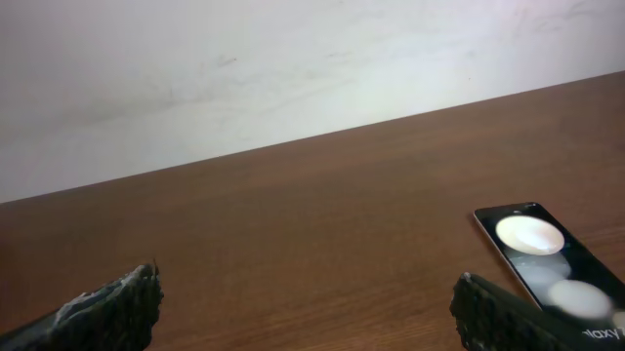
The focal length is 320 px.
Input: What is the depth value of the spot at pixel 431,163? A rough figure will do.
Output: 0.48 meters
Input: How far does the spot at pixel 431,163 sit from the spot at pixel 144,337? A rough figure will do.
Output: 0.45 meters
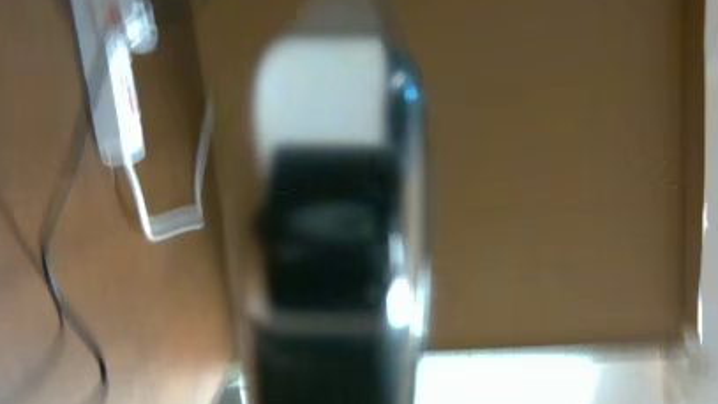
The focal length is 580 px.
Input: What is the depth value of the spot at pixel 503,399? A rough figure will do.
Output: 2.75 meters
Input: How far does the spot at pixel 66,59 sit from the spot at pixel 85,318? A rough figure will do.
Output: 0.22 meters
